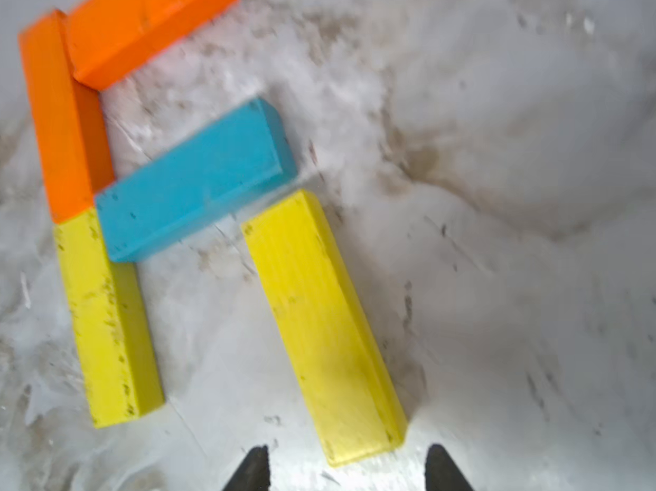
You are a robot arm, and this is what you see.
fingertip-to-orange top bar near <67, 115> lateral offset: 5 inches to the left
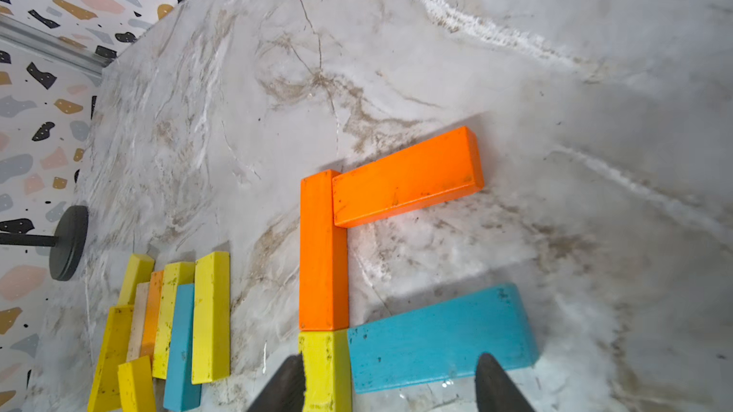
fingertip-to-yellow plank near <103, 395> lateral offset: 11 inches to the left
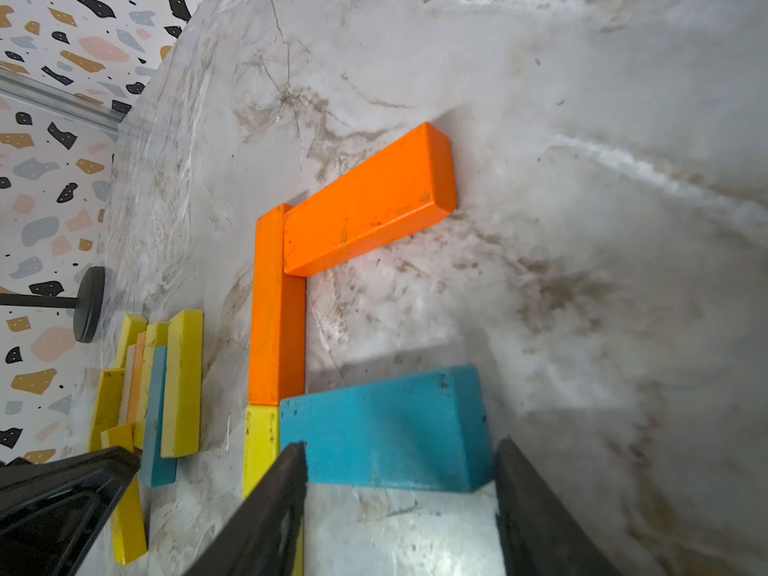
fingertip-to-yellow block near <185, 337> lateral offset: 6 inches to the left
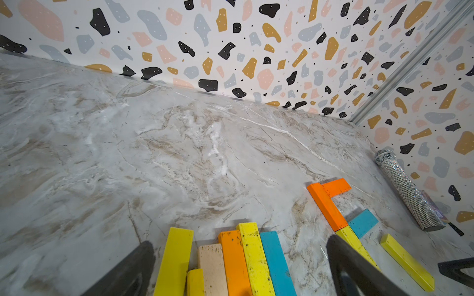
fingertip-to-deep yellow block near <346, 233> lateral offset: 8 inches to the right
